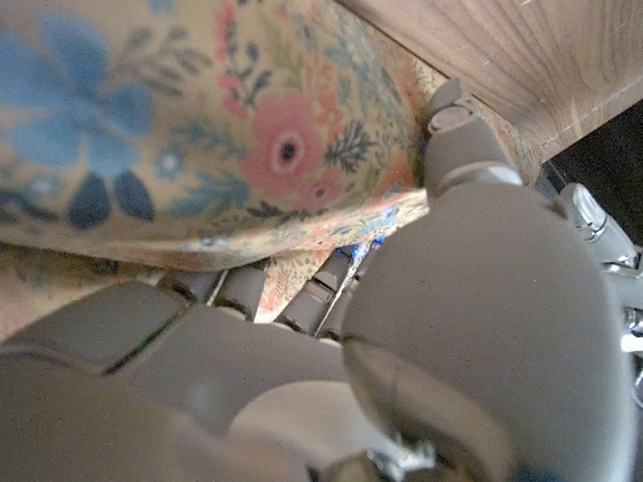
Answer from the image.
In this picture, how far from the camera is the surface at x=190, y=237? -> 3 in
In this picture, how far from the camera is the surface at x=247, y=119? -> 3 in
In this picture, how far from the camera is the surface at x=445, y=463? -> 2 in
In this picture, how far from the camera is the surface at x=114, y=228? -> 3 in
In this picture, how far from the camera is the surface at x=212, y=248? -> 3 in
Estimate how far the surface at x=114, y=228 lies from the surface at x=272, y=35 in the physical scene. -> 2 in
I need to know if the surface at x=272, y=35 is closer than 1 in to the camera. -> no
